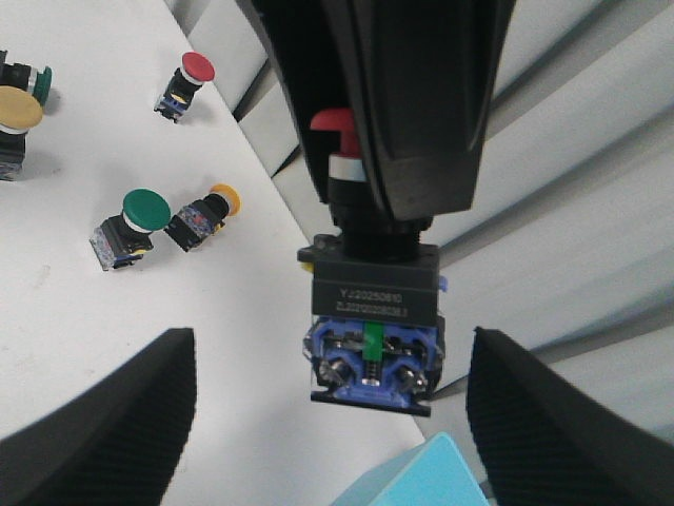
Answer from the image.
The offset in depth of the spot at column 653, row 393 relative to the spot at column 429, row 343 is 30.8 centimetres.
A straight line from the spot at column 625, row 425 to the spot at column 621, row 134 would be 42.4 centimetres long.
The range from the camera to the spot at column 621, row 134 is 43.6 centimetres.
The range from the camera to the spot at column 625, row 425 is 7.8 centimetres.
